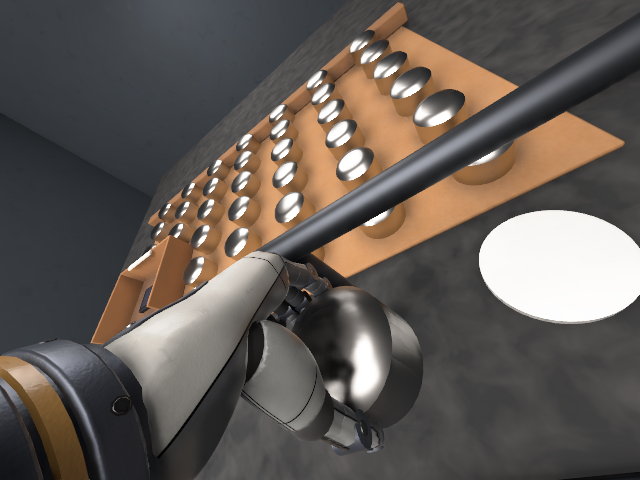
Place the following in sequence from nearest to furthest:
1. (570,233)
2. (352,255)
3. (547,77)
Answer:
(547,77) → (570,233) → (352,255)

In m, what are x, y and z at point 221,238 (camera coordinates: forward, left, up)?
(0.784, 0.321, 0.005)

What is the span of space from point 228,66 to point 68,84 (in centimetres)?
100.8

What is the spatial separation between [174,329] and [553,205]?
435mm

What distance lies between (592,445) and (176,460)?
1.137ft

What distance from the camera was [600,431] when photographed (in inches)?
8.54

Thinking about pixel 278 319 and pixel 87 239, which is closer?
pixel 278 319

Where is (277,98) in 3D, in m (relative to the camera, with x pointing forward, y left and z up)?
(1.151, 0.203, 0.677)

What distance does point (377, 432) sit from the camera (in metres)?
0.135

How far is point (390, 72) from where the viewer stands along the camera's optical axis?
57.8 centimetres

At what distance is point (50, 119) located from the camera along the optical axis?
1.655 m

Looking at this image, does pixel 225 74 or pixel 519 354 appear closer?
pixel 519 354

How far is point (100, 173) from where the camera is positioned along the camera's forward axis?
1.946 meters

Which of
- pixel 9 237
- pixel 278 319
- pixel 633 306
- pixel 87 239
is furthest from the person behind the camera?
pixel 87 239

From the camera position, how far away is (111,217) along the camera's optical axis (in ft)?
6.087

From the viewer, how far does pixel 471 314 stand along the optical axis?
0.313m

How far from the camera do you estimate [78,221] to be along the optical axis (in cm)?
166.0

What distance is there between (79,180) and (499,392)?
8.454 feet

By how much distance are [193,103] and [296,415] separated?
2127 millimetres

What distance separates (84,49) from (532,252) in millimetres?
2297

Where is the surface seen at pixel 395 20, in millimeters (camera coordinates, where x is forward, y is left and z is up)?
(745, -234, 680)

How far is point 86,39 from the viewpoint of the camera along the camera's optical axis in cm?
138.9

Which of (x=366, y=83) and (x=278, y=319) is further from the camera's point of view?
(x=366, y=83)
